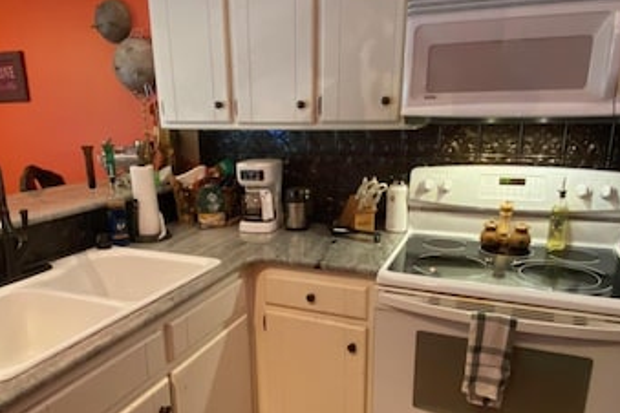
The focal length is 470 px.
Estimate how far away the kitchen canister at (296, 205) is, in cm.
207.0
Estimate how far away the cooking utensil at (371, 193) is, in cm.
195.5
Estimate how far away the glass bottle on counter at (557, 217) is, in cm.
171.2
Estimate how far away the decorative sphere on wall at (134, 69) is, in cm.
261.3
